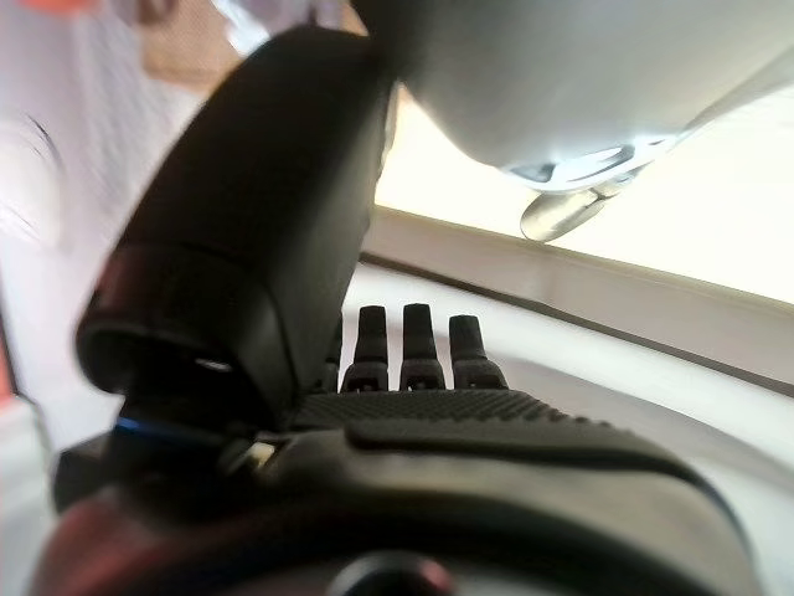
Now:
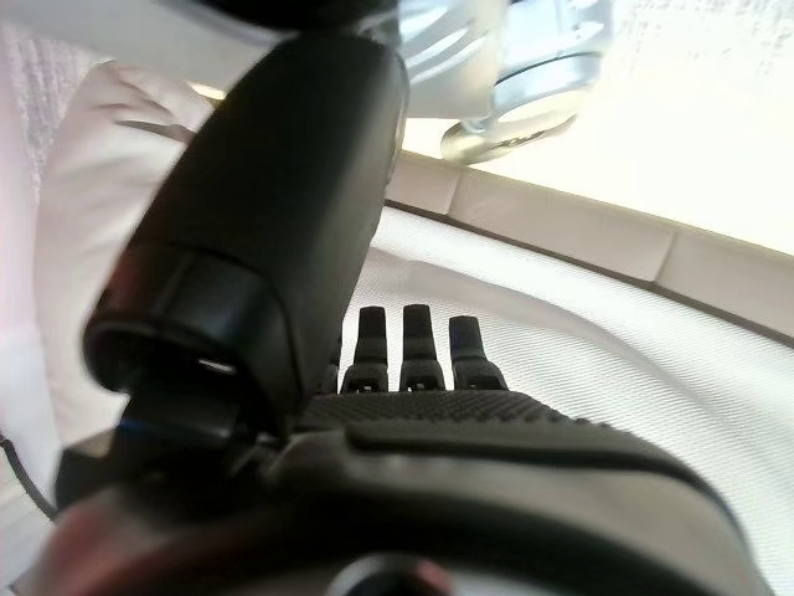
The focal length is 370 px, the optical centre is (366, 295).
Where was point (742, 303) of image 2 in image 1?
out of view
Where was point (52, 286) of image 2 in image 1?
hidden
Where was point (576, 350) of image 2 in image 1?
[746, 492]
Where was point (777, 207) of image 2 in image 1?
out of view
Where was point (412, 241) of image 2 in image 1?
[513, 331]
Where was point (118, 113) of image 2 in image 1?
hidden
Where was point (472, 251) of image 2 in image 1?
[586, 346]
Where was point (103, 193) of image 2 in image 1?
hidden
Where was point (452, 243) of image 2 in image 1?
[561, 336]
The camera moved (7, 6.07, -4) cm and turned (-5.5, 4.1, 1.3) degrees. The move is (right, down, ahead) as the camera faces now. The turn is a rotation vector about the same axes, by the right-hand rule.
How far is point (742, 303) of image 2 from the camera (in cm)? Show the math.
In image 1: out of view, so can't triangulate
Depth by eye ≈ 41.2 cm
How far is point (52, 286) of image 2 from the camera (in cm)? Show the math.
In image 1: hidden, so can't triangulate
Depth by eye ≈ 48.5 cm
